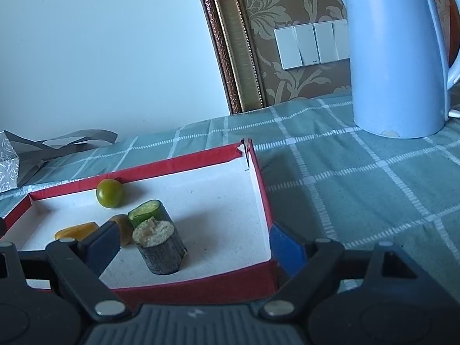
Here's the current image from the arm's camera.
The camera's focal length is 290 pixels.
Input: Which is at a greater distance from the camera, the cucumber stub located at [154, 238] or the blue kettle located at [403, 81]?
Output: blue kettle
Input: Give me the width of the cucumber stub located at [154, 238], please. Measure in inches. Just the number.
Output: 1.2
